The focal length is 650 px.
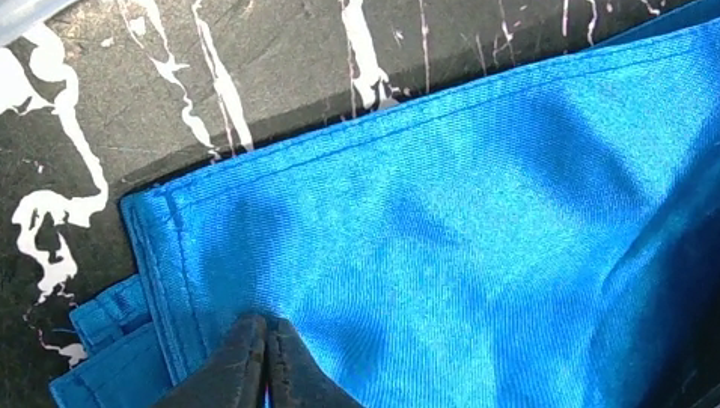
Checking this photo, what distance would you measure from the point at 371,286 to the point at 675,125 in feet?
0.323

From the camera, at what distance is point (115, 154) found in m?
0.132

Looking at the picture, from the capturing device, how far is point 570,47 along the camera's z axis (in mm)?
193

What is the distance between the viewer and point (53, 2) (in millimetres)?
84

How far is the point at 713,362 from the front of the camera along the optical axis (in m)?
0.231

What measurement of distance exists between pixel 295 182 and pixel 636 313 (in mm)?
135

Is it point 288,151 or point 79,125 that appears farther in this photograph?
point 288,151

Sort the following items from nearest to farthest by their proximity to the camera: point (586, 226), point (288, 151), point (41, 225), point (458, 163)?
1. point (41, 225)
2. point (288, 151)
3. point (458, 163)
4. point (586, 226)

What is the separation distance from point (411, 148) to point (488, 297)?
5.3cm

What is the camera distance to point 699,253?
0.229 metres

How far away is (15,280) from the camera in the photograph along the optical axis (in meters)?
0.126

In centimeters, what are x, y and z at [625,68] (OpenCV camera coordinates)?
(6.8, -3.5, 18.2)

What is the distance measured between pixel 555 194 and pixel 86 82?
0.125 m

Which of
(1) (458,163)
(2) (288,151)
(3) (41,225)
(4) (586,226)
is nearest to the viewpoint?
(3) (41,225)

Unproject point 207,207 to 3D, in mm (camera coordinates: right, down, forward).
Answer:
(-34, 1, 141)

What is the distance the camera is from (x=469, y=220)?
0.176 m

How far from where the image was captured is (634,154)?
191mm

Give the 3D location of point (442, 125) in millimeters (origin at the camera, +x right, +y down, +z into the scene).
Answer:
(20, -19, 166)

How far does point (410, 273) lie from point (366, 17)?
65 mm

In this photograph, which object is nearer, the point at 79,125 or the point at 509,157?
the point at 79,125

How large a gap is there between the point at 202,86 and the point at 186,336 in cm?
5.5

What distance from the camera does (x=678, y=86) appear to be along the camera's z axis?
0.191 meters
